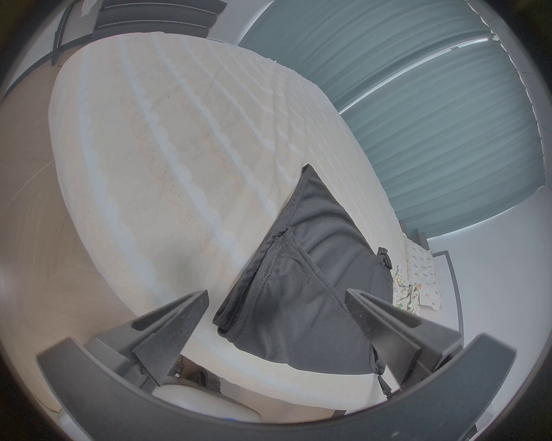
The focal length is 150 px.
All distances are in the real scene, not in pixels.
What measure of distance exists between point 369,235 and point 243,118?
0.482m

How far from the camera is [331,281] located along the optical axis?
9.00 inches

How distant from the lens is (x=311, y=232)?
0.750 ft

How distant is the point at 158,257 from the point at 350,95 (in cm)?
174.7

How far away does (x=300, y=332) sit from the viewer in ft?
0.512

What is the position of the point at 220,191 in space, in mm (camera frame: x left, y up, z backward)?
(61, 32, -159)

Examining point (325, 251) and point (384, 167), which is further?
point (384, 167)

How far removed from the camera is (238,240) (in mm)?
156

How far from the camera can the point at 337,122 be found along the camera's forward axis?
0.768 meters

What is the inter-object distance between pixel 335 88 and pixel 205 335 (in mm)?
1803

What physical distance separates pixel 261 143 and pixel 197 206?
0.514ft

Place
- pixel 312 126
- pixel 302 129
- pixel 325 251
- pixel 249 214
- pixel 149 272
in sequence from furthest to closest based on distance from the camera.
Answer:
pixel 312 126, pixel 302 129, pixel 325 251, pixel 249 214, pixel 149 272

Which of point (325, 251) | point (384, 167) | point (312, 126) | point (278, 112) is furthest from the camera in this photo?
point (384, 167)

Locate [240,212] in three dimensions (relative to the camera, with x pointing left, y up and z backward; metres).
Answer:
(0.039, 0.009, -0.168)

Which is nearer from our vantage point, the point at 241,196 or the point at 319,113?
the point at 241,196

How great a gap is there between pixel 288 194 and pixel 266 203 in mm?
52

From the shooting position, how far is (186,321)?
0.214 feet

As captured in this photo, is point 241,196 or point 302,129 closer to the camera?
point 241,196

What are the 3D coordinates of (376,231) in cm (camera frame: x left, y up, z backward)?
(-40.6, -4.6, -52.5)

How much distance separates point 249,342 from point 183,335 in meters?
0.081

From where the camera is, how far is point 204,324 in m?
0.108

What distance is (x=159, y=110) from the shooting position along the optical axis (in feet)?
0.423

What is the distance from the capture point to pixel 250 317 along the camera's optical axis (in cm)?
12.4
